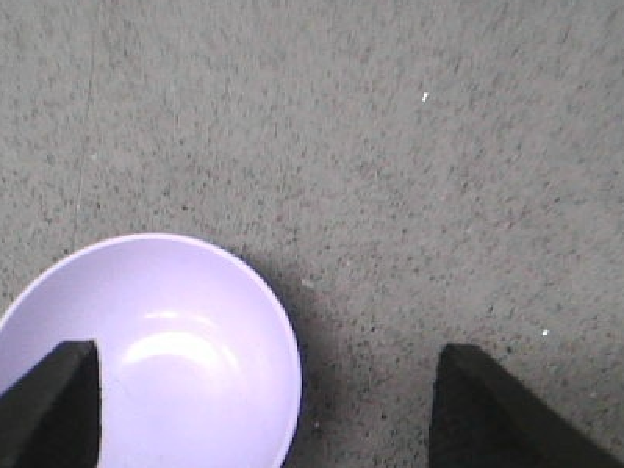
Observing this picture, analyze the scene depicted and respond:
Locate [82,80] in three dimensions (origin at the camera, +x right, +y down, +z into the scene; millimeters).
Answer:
(-137, -91, 452)

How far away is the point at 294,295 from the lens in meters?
0.388

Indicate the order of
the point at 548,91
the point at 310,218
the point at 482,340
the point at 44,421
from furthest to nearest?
1. the point at 548,91
2. the point at 310,218
3. the point at 482,340
4. the point at 44,421

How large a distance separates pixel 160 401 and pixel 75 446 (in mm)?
268

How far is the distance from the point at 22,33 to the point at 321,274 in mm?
247

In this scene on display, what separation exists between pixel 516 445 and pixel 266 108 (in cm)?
36.4

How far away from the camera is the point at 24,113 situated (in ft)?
1.451

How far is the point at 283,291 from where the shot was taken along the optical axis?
390 mm

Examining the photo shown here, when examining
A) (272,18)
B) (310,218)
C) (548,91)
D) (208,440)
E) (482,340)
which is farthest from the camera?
(272,18)

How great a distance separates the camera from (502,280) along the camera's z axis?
0.386 m

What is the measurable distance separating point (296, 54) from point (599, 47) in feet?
0.564

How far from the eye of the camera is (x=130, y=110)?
17.35 inches

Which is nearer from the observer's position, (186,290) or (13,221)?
(186,290)

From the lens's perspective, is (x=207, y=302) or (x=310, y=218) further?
(x=310, y=218)

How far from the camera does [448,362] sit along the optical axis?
0.113 meters

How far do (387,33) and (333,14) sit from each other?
0.115 ft

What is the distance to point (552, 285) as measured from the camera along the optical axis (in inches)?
15.11

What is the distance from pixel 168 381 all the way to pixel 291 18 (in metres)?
0.232

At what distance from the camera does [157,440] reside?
13.92 inches

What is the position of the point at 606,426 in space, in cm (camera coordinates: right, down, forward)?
(12.9, 8.5, 35.5)

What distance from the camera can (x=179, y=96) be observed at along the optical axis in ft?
1.455

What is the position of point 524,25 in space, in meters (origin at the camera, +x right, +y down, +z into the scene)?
(0.124, -0.122, 0.455)
